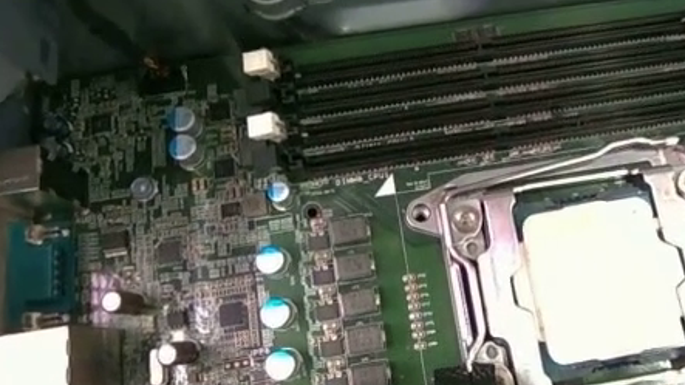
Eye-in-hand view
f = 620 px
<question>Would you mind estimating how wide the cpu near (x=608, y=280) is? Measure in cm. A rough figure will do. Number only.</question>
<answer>4</answer>
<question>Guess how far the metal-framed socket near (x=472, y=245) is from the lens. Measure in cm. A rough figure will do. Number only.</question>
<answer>18</answer>
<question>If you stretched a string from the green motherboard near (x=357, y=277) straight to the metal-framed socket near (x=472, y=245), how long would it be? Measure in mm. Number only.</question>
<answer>34</answer>
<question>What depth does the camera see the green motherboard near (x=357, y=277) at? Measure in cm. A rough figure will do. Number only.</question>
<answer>17</answer>
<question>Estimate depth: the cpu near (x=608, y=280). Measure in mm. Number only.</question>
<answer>173</answer>
